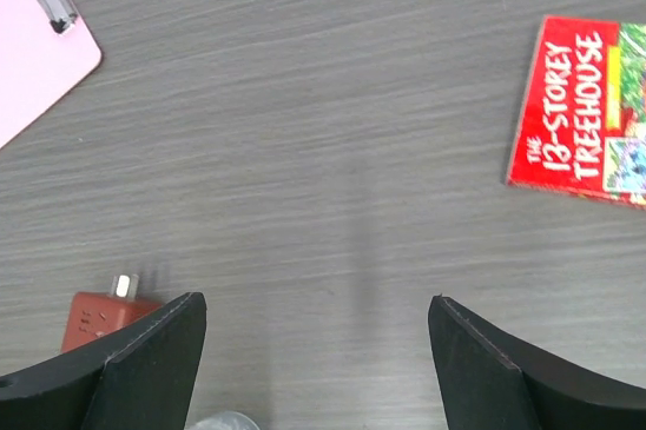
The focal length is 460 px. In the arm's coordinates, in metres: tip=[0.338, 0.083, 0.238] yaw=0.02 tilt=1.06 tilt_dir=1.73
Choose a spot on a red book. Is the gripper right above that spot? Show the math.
Red book: at (608, 132)
Going straight down, the gripper lands at: (389, 320)
Gap right in the image ~ 0.164 m
Gap up in the image ~ 0.133 m
Image right, in the arm's axes = (cos(yaw), sin(yaw)) = (cos(0.02), sin(0.02)) = (1.000, 0.020)
Image up, in the arm's axes = (-sin(yaw), cos(yaw)) = (-0.020, 1.000)
Move = gap right * image right + gap up * image up = 0.164 * (1.000, 0.020) + 0.133 * (-0.020, 1.000) = (0.161, 0.136) m
Target = tip + move = (0.338, 0.083) + (0.161, 0.136) = (0.499, 0.219) m
Length of the move = sqrt(0.161**2 + 0.136**2) = 0.211 m
Lined up (within 0.02 m)? 0.211 >= 0.02, so no
